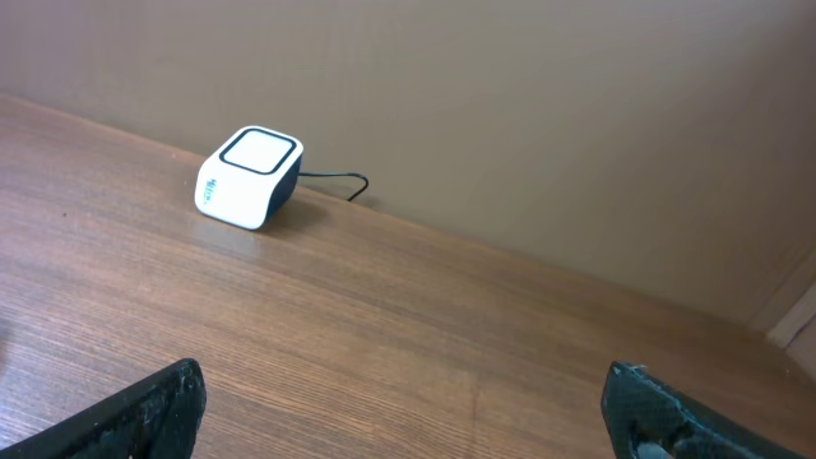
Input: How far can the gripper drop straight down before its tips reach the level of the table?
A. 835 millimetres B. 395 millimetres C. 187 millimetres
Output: C
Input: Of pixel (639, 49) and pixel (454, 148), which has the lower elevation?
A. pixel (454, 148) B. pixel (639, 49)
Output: A
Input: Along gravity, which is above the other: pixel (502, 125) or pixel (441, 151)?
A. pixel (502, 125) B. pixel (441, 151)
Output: A
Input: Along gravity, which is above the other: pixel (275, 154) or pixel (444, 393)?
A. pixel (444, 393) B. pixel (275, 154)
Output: B
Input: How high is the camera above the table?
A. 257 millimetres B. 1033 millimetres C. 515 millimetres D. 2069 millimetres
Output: A
